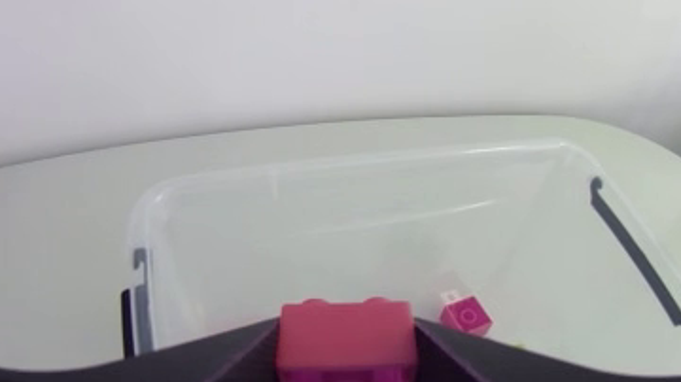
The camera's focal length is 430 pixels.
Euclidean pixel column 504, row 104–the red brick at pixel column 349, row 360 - 62 centimetres
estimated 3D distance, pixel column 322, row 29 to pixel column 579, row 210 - 33 centimetres
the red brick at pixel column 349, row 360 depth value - 9 centimetres
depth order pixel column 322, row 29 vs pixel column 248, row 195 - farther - Pixel column 322, row 29
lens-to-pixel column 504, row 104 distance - 63 centimetres
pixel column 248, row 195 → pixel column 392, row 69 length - 37 centimetres
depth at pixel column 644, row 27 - 58 centimetres
